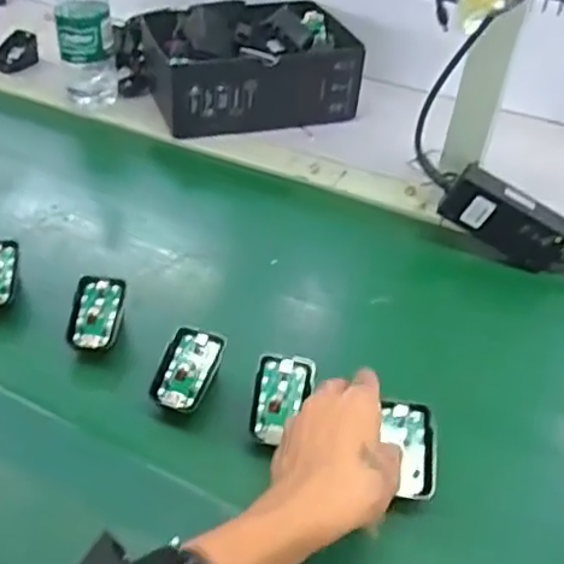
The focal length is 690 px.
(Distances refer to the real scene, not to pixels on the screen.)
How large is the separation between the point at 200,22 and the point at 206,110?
0.138 m

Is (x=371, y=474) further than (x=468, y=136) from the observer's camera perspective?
No

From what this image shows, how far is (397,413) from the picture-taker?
0.504 metres

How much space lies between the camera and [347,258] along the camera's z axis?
908mm

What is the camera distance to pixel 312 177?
79.4cm

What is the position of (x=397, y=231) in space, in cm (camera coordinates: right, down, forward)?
(14.0, -6.0, 87.4)

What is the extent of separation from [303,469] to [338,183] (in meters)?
0.453

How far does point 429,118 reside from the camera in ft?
2.623

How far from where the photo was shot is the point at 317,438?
407 mm

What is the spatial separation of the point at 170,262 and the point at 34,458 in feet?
1.143

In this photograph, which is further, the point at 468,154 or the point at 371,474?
the point at 468,154

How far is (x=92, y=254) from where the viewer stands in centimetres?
72.1

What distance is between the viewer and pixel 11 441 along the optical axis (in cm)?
80.2

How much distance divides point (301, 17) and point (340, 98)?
15.7cm

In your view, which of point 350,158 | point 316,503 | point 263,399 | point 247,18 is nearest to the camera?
point 316,503

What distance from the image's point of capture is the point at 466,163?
0.699 m

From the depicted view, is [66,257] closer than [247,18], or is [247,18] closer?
[66,257]

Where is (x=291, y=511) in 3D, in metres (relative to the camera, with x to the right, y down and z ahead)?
(0.005, 0.121, 0.357)

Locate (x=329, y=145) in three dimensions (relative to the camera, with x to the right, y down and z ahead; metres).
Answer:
(0.055, -0.163, 0.853)

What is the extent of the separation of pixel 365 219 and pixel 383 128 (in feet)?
0.375

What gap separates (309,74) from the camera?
0.852m

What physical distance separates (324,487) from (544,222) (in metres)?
0.401

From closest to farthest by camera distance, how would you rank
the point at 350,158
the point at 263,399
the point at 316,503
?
the point at 316,503, the point at 263,399, the point at 350,158
